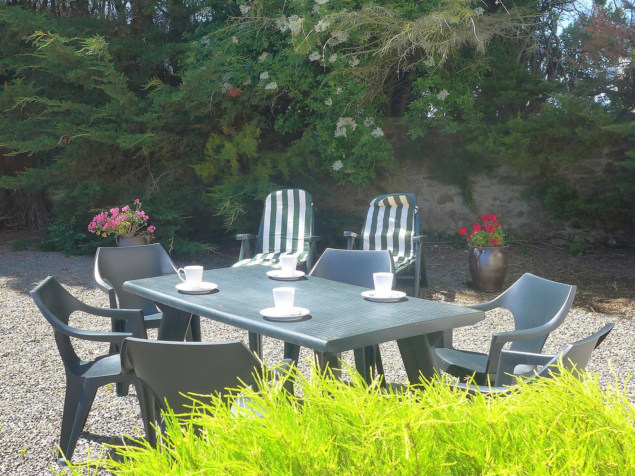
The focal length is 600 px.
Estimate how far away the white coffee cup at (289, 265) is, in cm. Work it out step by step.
Opposite edges: (288, 253), (288, 276)
Real size ≈ 12.3 cm
Size in the image = 276 − 253 = 23 px
Depth = focal length × real size / size in the image = 600 × 12.3 / 23 = 320.9 cm
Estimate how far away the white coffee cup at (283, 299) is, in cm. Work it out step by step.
Opposite edges: (284, 286), (284, 309)
Real size ≈ 8.7 cm
Size in the image = 309 − 286 = 23 px
Depth = focal length × real size / size in the image = 600 × 8.7 / 23 = 227.0 cm
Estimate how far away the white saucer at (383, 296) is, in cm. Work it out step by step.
Opposite edges: (361, 295), (406, 295)
Real size ≈ 19.9 cm
Size in the image = 406 − 361 = 45 px
Depth = focal length × real size / size in the image = 600 × 19.9 / 45 = 265.3 cm
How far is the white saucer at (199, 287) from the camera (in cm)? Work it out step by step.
Opposite edges: (175, 288), (217, 286)
Real size ≈ 19.8 cm
Size in the image = √((217 − 175)² + (288 − 286)²) = 42 px
Depth = focal length × real size / size in the image = 600 × 19.8 / 42 = 282.9 cm
